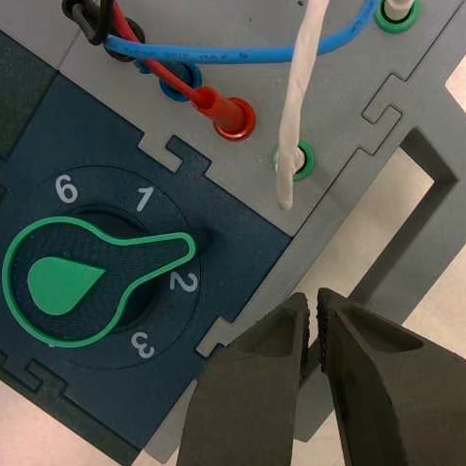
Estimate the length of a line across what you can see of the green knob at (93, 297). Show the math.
Actual span ≈ 3.6 cm
Edge pixels: (87, 345), (102, 231)
Span in the image = √((102 - 87)² + (345 - 231)²) = 115 px
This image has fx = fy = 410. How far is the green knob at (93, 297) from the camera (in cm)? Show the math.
Depth = focal length × actual span / span in the image = 410 × 3.6 / 115 = 12.8 cm
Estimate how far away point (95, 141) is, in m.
0.141
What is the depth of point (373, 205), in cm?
22.4
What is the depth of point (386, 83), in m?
0.131
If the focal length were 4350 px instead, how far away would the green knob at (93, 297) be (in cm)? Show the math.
Depth = focal length × actual span / span in the image = 4350 × 3.6 / 115 = 136.2 cm
